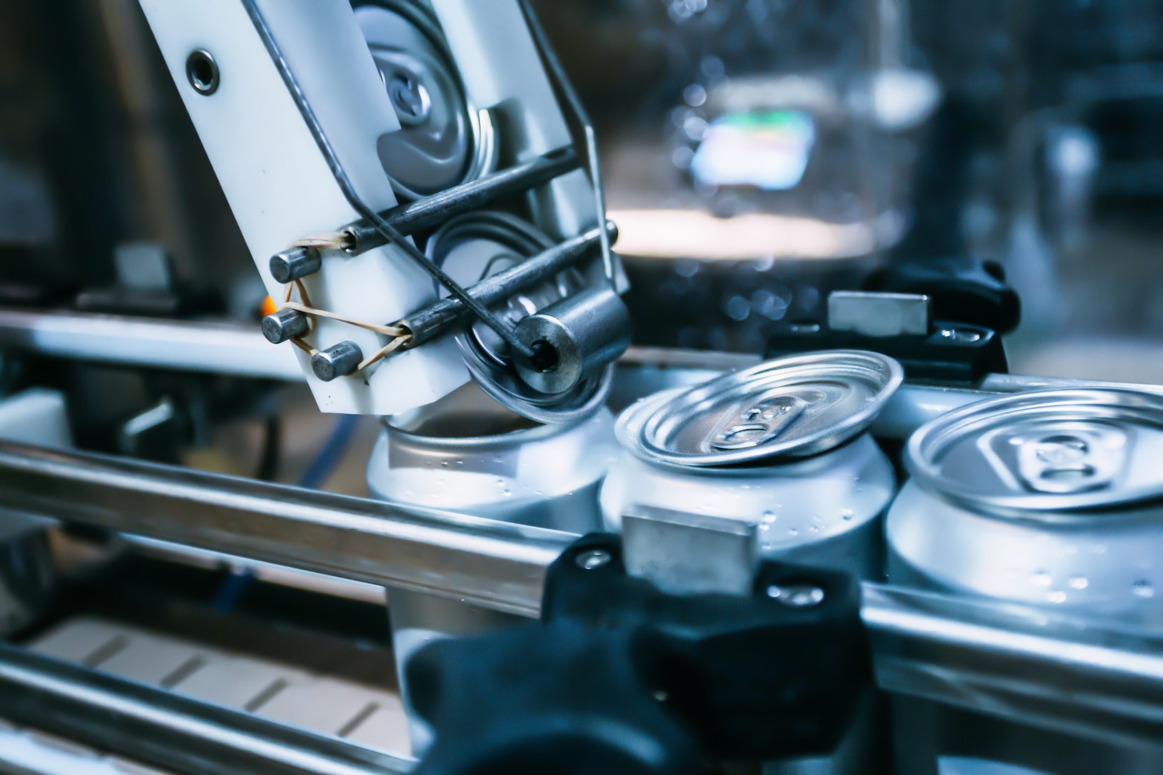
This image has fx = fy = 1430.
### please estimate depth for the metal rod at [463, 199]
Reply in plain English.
Looking through the camera, the metal rod at [463, 199] is about 32.3 cm away.

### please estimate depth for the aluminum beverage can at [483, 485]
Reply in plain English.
Looking through the camera, the aluminum beverage can at [483, 485] is about 30.3 cm away.

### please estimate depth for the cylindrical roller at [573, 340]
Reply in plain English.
Looking through the camera, the cylindrical roller at [573, 340] is about 30.3 cm away.

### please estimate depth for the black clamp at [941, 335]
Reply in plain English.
Looking through the camera, the black clamp at [941, 335] is about 32.7 cm away.

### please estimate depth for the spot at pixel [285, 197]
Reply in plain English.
Looking through the camera, the spot at pixel [285, 197] is about 30.5 cm away.

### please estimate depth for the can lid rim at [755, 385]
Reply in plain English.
Looking through the camera, the can lid rim at [755, 385] is about 31.8 cm away.

